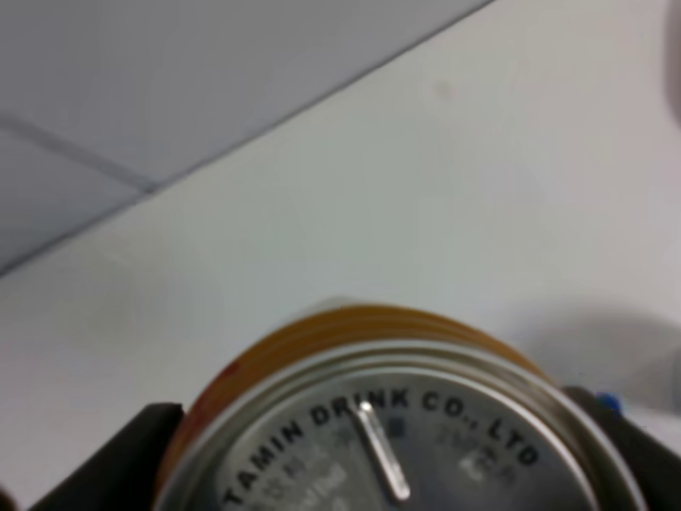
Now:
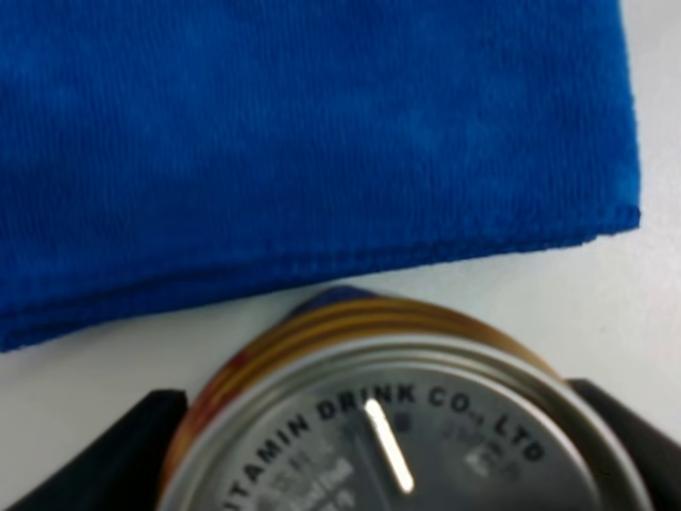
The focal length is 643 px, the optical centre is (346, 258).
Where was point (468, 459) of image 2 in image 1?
moved
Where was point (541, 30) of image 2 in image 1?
out of view
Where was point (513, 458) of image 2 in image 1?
moved
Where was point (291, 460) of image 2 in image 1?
moved
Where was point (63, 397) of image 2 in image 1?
out of view
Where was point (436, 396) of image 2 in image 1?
moved
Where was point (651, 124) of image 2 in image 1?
out of view
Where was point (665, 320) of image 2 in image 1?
out of view
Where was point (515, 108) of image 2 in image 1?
out of view
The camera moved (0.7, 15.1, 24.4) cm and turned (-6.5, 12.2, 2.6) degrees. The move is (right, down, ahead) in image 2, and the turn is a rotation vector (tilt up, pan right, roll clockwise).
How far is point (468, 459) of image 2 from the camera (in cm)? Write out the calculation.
Same point in image 1: it moved, so can't triangulate
Estimated depth ≈ 8.6 cm
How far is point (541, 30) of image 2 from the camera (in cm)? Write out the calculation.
Same point in image 1: out of view, so can't triangulate
Estimated depth ≈ 13.5 cm
